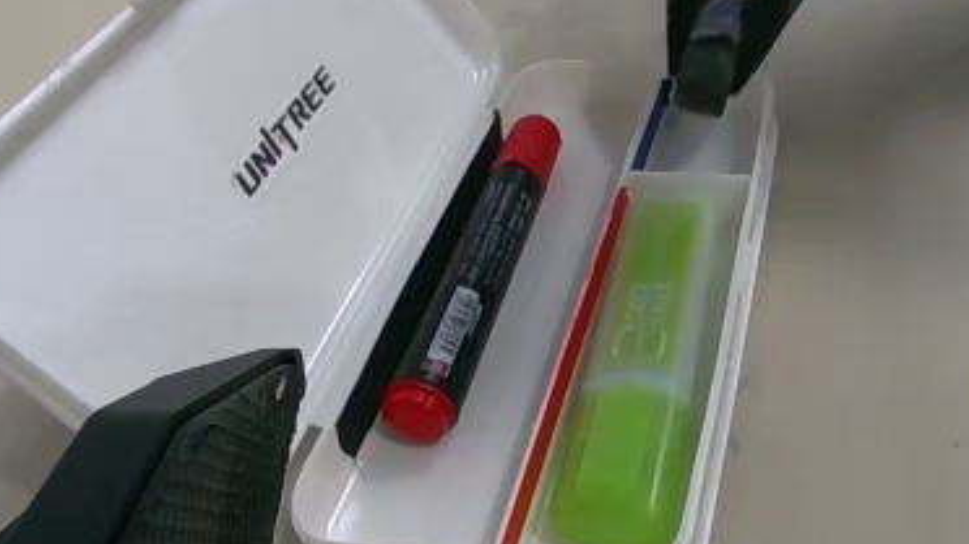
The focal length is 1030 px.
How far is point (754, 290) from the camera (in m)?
0.257
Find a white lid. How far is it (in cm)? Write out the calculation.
Pixel: (95, 245)
Edge pixels: (96, 40), (371, 342)
Apparent size = sqrt((371 - 96)^2 + (342 - 40)^2) = 408 px
Physical size: about 8.7 cm
Distance = focal length * physical size / apparent size = 1030 * 8.7 / 408 = 22.0 cm
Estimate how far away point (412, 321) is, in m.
0.255
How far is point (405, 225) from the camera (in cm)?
26.5
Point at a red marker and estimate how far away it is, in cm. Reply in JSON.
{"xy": [423, 399], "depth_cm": 23.4}
